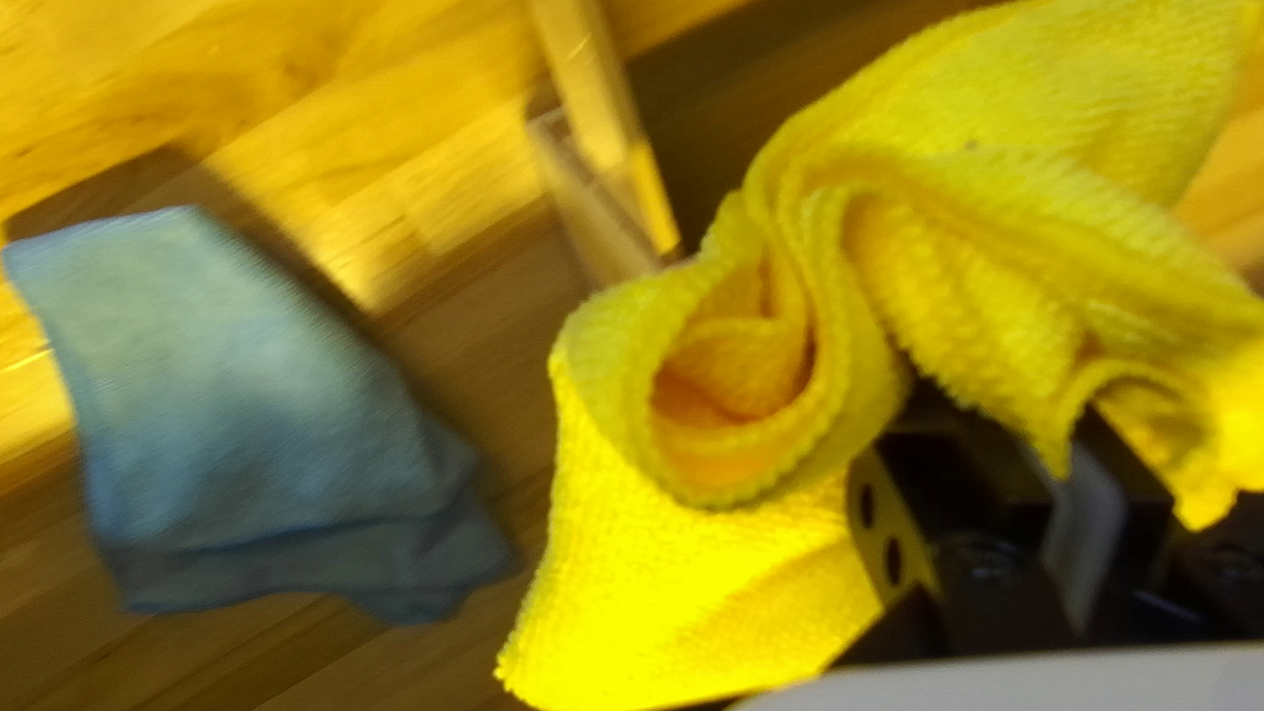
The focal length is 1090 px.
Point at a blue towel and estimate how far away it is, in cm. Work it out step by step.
Position in the image: (275, 473)
Edge pixels: (84, 478), (398, 374)
Apparent size = √((398 − 84)² + (478 − 374)²) = 331 px
Physical size ≈ 14.0 cm
Distance from the camera = focal length × physical size ÷ apparent size = 1090 × 14.0 ÷ 331 = 46.1 cm
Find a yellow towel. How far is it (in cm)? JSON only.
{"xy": [946, 211], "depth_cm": 12.4}
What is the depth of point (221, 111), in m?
0.424
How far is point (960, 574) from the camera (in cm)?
10.9
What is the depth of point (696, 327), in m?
0.137
